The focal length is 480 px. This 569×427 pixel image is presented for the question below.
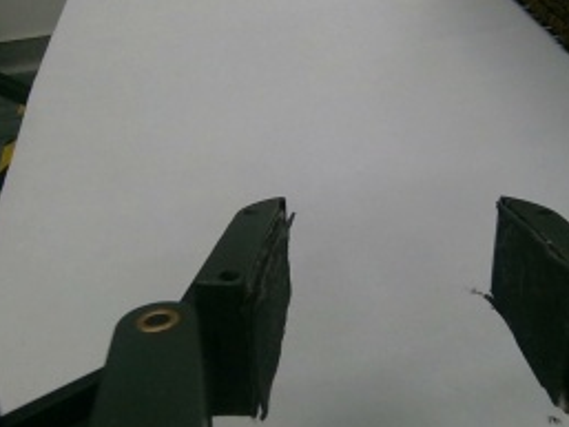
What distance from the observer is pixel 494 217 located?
6.84 inches

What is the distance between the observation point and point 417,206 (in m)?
0.182

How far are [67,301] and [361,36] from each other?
0.646 feet

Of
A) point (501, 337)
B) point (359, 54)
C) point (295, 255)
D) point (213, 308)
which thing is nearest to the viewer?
point (213, 308)

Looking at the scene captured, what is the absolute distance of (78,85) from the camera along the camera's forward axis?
266 mm

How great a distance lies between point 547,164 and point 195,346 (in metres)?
0.175

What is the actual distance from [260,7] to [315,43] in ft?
0.184

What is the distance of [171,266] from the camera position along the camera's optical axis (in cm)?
18.1

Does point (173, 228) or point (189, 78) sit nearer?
point (173, 228)

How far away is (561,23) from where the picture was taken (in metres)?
0.233

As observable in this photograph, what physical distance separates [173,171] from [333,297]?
9.4cm

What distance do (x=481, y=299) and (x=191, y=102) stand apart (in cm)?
16.5

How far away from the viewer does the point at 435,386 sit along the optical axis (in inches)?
5.45

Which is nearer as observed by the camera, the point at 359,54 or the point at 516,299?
the point at 516,299

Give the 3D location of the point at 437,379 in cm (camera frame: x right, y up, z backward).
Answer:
(4.6, -5.0, -14.0)

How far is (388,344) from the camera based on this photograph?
149mm

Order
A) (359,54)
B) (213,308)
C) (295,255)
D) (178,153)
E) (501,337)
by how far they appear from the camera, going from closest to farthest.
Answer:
(213,308)
(501,337)
(295,255)
(178,153)
(359,54)

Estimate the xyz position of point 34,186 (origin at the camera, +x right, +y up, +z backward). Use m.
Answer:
(-0.106, 0.011, -0.219)

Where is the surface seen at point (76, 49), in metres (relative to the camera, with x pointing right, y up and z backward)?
(-0.118, 0.094, -0.290)

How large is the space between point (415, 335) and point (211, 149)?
12.2 cm

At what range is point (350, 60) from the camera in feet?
0.823

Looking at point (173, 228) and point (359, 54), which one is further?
point (359, 54)

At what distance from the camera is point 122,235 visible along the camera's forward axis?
0.636ft
